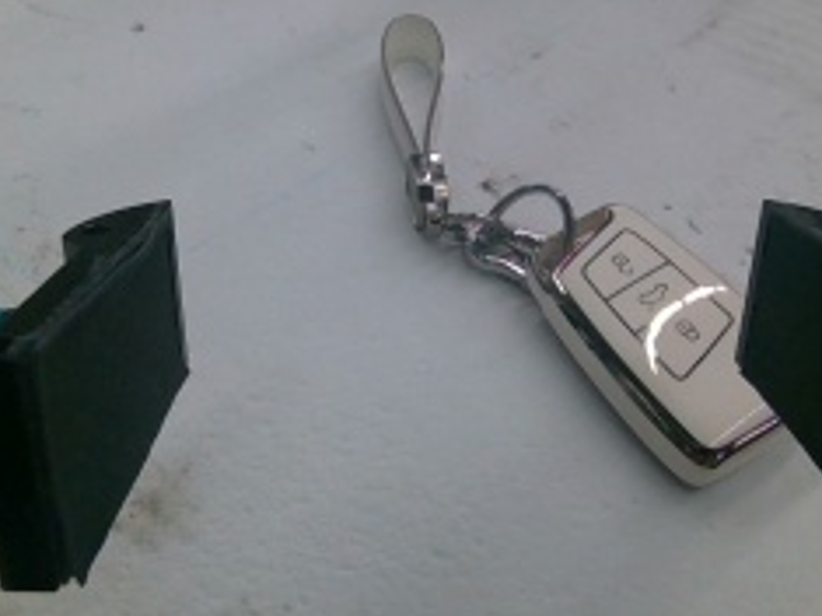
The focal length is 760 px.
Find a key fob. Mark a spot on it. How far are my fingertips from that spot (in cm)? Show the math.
Where the fingertips would meet: at (464, 281), depth ≈ 11.2 cm
Key fob: at (638, 306), depth ≈ 16.8 cm
Forward = object depth − fingertip depth = 16.8 − 11.2 = 5.6 cm
Right of the fingertips ≈ 4.4 cm
Down from the fingertips ≈ 0.9 cm
Distance = √(forward² + right² + down²) = √(5.6² + 4.4² + 0.9²) = 7.2 cm
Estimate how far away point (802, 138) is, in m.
0.240
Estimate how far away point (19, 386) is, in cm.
6.6
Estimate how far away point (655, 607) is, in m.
0.137
